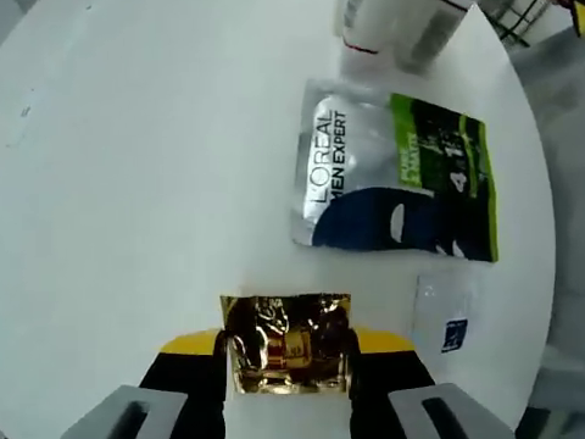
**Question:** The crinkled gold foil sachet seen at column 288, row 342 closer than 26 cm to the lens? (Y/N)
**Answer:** Y

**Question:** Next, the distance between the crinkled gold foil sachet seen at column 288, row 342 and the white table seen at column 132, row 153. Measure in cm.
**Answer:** 15.8 cm

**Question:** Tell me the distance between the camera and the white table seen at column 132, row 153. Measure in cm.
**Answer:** 15.1 cm

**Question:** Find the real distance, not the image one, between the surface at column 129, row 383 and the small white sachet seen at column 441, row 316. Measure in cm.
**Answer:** 21.4 cm

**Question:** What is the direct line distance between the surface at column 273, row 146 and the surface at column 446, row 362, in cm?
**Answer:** 18.9 cm

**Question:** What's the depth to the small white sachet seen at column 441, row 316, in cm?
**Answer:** 14.2 cm

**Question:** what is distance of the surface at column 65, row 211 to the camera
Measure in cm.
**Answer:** 14.0 cm

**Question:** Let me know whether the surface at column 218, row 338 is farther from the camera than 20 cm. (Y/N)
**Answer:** N

